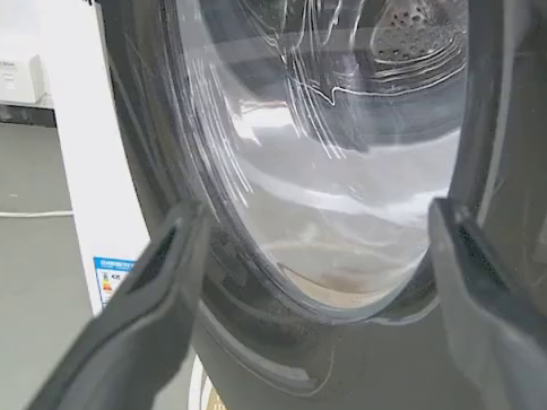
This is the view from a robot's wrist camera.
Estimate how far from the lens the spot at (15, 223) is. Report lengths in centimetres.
94.4 centimetres

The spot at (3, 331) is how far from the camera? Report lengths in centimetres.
75.1 centimetres

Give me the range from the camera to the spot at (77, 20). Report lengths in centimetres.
48.6 centimetres

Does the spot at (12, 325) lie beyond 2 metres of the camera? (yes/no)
no

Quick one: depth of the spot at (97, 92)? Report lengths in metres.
0.524 metres

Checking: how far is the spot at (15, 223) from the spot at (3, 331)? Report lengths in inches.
9.7 inches

